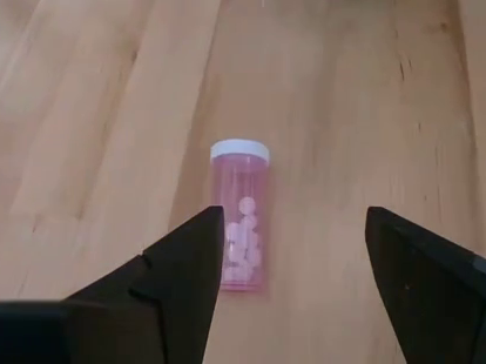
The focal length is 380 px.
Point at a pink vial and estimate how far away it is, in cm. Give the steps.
Position in the image: (238, 154)
Edges: (240, 140), (240, 290)
Size in the image = 290 - 140 = 150 px
True size ≈ 6.2 cm
Depth = focal length · true size / size in the image = 380 · 6.2 / 150 = 15.7 cm
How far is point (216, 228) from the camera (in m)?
0.092
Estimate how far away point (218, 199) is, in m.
0.182
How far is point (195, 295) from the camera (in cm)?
7.6
